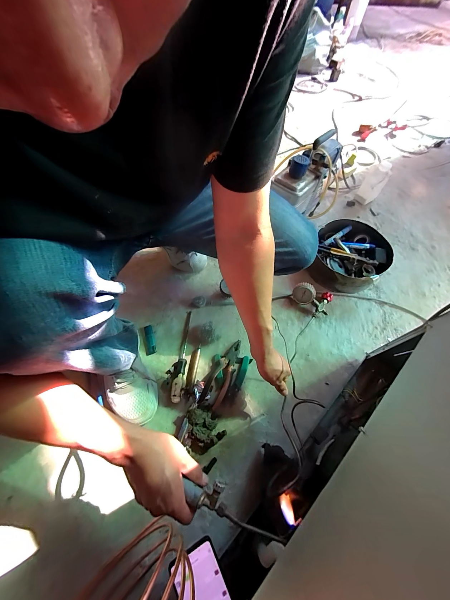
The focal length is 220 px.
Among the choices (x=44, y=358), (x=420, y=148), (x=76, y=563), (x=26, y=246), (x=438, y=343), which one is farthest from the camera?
(x=420, y=148)

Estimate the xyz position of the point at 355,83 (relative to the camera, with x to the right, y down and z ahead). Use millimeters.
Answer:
(885, -1476, 1516)

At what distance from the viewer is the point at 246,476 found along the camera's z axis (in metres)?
0.505

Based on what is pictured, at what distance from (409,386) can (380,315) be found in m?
0.223

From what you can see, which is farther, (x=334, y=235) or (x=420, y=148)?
(x=420, y=148)

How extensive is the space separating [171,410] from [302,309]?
1.544 feet

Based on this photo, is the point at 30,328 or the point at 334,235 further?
the point at 334,235

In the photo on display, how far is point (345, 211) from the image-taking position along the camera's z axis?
95.0 cm

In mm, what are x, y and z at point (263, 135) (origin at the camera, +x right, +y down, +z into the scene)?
(41, -177, 240)

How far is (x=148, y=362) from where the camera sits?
0.624 meters

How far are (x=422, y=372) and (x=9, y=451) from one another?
980mm

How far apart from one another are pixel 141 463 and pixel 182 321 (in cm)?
41.0

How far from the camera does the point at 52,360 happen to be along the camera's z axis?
22.9 cm

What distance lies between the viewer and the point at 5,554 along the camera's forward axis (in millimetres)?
435

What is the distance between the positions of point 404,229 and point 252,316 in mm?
873

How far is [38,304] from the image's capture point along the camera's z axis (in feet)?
0.583

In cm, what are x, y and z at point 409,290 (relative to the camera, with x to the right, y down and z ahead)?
(62.1, -3.3, 74.9)

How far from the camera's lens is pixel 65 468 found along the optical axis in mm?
498

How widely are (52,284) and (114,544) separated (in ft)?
1.842

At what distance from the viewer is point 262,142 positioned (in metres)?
0.245

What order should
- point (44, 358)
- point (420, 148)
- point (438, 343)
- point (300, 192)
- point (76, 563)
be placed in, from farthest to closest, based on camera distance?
point (420, 148) > point (300, 192) > point (438, 343) > point (76, 563) > point (44, 358)

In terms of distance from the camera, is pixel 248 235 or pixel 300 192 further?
pixel 300 192

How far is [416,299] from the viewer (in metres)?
0.729
